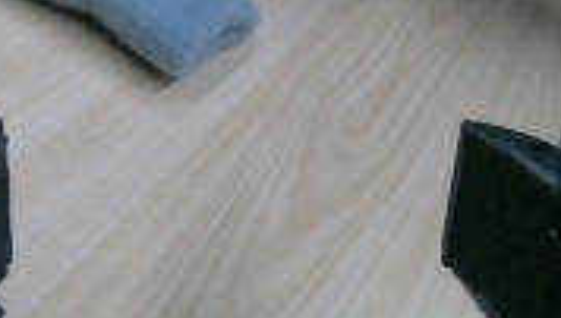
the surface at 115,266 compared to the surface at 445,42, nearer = the surface at 115,266
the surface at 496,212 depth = 9 centimetres
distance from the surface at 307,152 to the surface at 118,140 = 6 centimetres
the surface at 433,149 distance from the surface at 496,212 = 16 centimetres
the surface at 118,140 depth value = 18 centimetres
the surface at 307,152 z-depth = 22 centimetres
